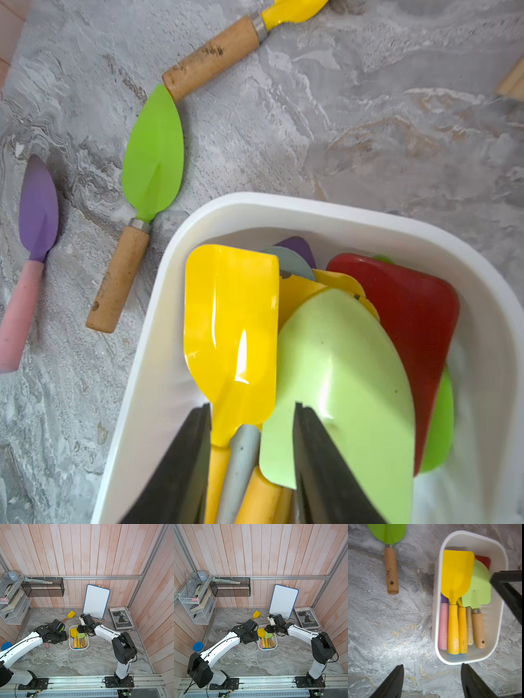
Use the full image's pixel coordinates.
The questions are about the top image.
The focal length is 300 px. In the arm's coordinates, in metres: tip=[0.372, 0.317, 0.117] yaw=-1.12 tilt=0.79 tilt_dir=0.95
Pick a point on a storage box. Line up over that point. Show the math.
Storage box: at (157, 340)
Spot straight below the gripper: (307, 388)
Gap right in the image ~ -0.081 m
Gap up in the image ~ 0.019 m
Image right, in the arm's axes = (cos(yaw), sin(yaw)) = (cos(-1.12), sin(-1.12)) = (0.436, -0.900)
Image up, in the arm's axes = (-sin(yaw), cos(yaw)) = (0.900, 0.436)
Move = gap right * image right + gap up * image up = -0.081 * (0.436, -0.900) + 0.019 * (0.900, 0.436) = (-0.018, 0.081) m
Goal = tip + move = (0.372, 0.317) + (-0.018, 0.081) = (0.354, 0.398) m
Distance to move = sqrt((-0.018)**2 + 0.081**2) = 0.083 m
Lined up to begin with (within 0.02 m)? 0.083 >= 0.02, so no
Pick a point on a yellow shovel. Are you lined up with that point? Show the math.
Yellow shovel: at (232, 322)
Spot straight below the gripper: (307, 388)
Gap right in the image ~ -0.038 m
Gap up in the image ~ 0.029 m
Image right, in the arm's axes = (cos(yaw), sin(yaw)) = (cos(-1.12), sin(-1.12)) = (0.436, -0.900)
Image up, in the arm's axes = (-sin(yaw), cos(yaw)) = (0.900, 0.436)
Move = gap right * image right + gap up * image up = -0.038 * (0.436, -0.900) + 0.029 * (0.900, 0.436) = (0.010, 0.047) m
Goal = tip + move = (0.372, 0.317) + (0.010, 0.047) = (0.382, 0.364) m
Distance to move = sqrt(0.010**2 + 0.047**2) = 0.048 m
Lined up (within 0.02 m)? 0.048 >= 0.02, so no
